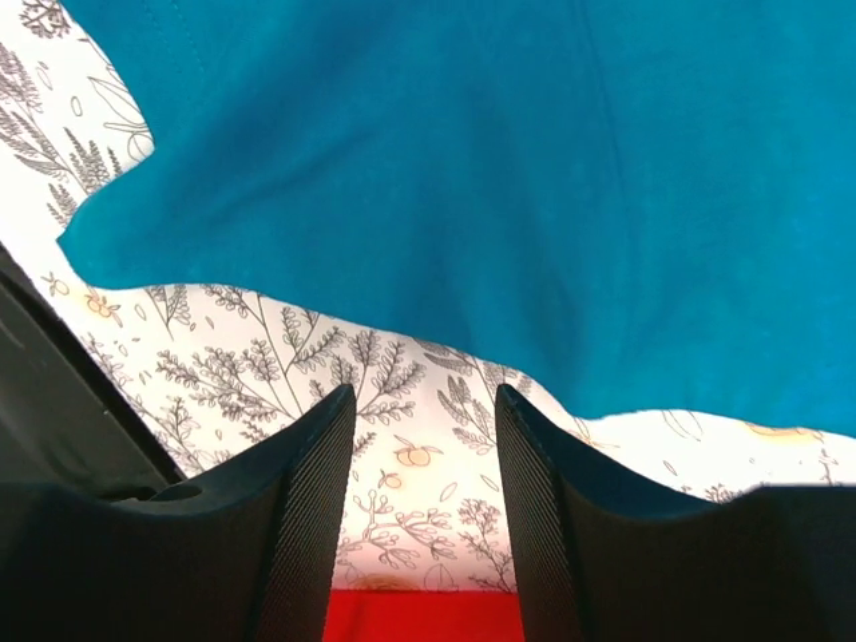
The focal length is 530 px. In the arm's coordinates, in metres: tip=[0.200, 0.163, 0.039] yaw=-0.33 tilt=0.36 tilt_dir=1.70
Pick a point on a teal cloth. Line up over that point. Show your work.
Teal cloth: at (595, 194)
Where the gripper would land: (437, 345)
Offset right in the image ~ 0.041 m
Offset up in the image ~ 0.053 m
Image right, in the arm's axes = (cos(yaw), sin(yaw)) = (cos(-0.33), sin(-0.33)) = (0.946, -0.324)
Image up, in the arm's axes = (-sin(yaw), cos(yaw)) = (0.324, 0.946)
Move = offset right * image right + offset up * image up = 0.041 * (0.946, -0.324) + 0.053 * (0.324, 0.946) = (0.056, 0.037) m
New position = tip + move = (0.200, 0.163) + (0.056, 0.037) = (0.256, 0.200) m
Length of the move = sqrt(0.056**2 + 0.037**2) = 0.067 m
Lined up to begin with (within 0.02 m)? 0.067 >= 0.02, so no
